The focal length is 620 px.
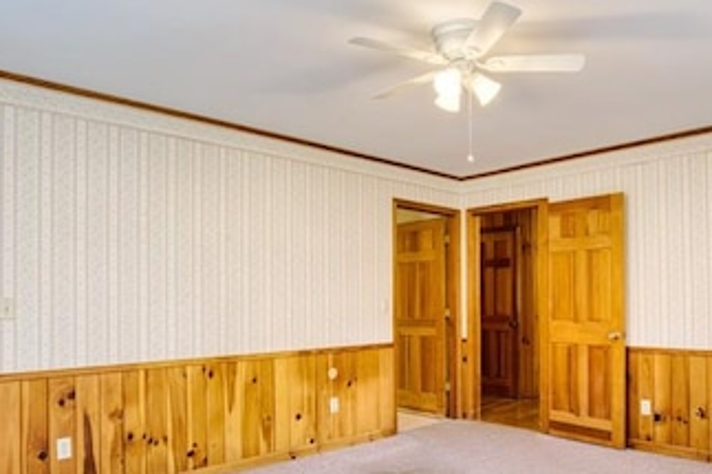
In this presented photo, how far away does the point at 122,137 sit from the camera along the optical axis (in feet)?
13.2

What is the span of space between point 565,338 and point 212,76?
3.40 metres

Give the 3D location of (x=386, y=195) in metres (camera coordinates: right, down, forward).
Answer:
(0.30, -0.35, 5.46)

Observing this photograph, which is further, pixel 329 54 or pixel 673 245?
pixel 673 245

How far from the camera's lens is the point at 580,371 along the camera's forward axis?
4858 mm

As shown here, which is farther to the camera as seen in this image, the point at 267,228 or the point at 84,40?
the point at 267,228

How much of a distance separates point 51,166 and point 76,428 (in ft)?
4.92

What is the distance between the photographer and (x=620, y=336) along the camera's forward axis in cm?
459

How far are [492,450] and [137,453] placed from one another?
8.17 feet

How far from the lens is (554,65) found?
103 inches

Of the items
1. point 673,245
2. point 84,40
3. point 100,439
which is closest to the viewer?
point 84,40

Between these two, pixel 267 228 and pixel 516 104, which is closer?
pixel 516 104

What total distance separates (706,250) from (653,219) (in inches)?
18.2

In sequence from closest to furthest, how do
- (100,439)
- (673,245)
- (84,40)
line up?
(84,40) < (100,439) < (673,245)

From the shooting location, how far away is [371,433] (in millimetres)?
5036

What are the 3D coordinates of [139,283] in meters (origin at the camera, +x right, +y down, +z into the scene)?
(-1.32, 0.31, 3.96)

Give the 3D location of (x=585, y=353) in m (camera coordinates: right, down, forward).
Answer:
(1.90, 0.97, 4.85)

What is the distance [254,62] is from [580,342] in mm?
3334

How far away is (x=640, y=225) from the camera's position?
464 cm

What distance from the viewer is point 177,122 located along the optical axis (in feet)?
13.9

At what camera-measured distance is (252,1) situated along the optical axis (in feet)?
8.71

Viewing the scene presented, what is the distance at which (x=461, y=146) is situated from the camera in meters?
4.88

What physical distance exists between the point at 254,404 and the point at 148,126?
78.0 inches
